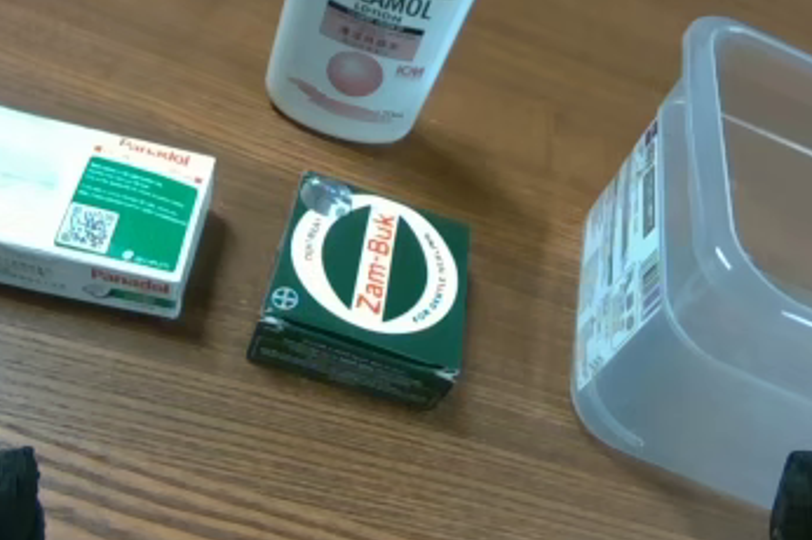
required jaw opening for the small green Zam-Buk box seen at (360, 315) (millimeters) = 60
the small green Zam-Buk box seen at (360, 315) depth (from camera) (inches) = 9.0
